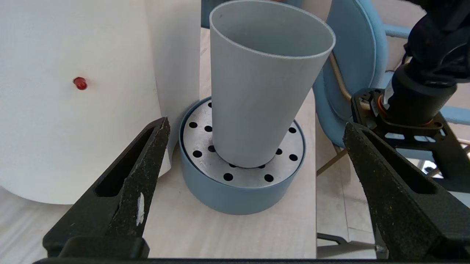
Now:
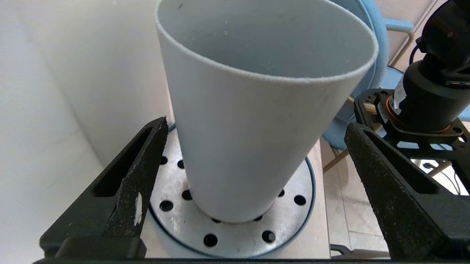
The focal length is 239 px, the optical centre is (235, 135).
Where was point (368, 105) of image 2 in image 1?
[364, 104]
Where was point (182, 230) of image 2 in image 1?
[208, 169]
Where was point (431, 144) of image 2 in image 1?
[415, 136]
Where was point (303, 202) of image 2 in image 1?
[296, 159]
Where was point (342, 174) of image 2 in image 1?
[344, 173]
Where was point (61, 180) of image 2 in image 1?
[138, 121]
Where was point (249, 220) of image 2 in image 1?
[255, 167]
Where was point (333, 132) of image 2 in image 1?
[336, 130]
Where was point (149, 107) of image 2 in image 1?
[187, 84]
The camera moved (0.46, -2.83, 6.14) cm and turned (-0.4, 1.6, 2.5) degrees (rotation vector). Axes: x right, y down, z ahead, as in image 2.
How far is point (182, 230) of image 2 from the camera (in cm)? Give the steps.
In image 1: (208, 169)
Lens distortion: small
With the camera's turn undone = (208, 169) rotated by (0.4, -1.6, -2.5) degrees = (203, 169)
Parallax in y = 169 - 230 = -61 px
Pixels from centre = 169 - 135 = 34 px
Depth = (focal length * move down - pixels from centre * move ahead) / parallax = (239 * (-2.83) - 34 * 6.14) / (-61) = (-676.37 - 208.76) / (-61) = -885.13 / (-61) = 14.5 cm
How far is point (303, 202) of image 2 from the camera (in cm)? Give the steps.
In image 1: (296, 159)
Lens distortion: small
With the camera's turn undone = (296, 159) rotated by (0.4, -1.6, -2.5) degrees = (290, 155)
Parallax in y = 155 - 202 = -47 px
Pixels from centre = 155 - 135 = 20 px
Depth = (focal length * move down - pixels from centre * move ahead) / parallax = (239 * (-2.83) - 20 * 6.14) / (-47) = (-676.37 - 122.8) / (-47) = -799.17 / (-47) = 17.0 cm
